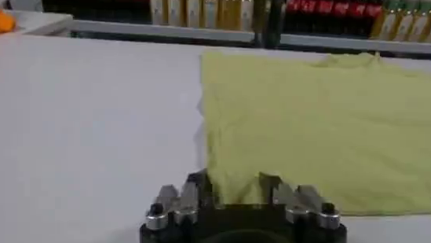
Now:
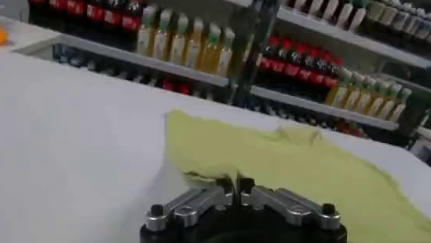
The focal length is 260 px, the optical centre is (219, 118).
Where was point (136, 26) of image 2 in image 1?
out of view
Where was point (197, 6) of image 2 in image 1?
out of view
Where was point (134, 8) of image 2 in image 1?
out of view
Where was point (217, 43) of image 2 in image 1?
out of view
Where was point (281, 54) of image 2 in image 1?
out of view
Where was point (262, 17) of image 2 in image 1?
out of view
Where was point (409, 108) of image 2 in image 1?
out of view
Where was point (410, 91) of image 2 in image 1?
out of view
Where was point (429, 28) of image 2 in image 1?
out of view
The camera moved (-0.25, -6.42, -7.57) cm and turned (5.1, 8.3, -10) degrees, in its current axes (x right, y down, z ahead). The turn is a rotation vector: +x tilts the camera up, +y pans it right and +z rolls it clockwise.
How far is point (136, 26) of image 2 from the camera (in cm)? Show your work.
Match in image 1: out of view, so can't triangulate
Estimated depth ≈ 107.8 cm
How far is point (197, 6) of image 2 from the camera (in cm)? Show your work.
Match in image 1: out of view, so can't triangulate
Estimated depth ≈ 133.3 cm
